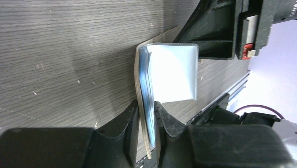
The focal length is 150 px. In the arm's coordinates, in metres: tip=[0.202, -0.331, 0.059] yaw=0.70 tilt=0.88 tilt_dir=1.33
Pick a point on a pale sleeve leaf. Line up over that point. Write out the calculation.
Pale sleeve leaf: pixel (175, 72)
Going straight down, the gripper lands at: (146, 103)
Error right in the picture ≈ 0.046 m
Error up in the picture ≈ 0.021 m
Picture right, in the arm's axes = (cos(yaw), sin(yaw)) = (cos(0.70), sin(0.70)) = (0.765, 0.644)
Picture up, in the arm's axes = (-sin(yaw), cos(yaw)) = (-0.644, 0.765)
Move = error right × picture right + error up × picture up = 0.046 × (0.765, 0.644) + 0.021 × (-0.644, 0.765) = (0.022, 0.046) m
New position = tip + move = (0.202, -0.331) + (0.022, 0.046) = (0.224, -0.285) m
Length of the move = √(0.022² + 0.046²) = 0.051 m
Already lined up (within 0.02 m)? 0.051 ≥ 0.02, so no
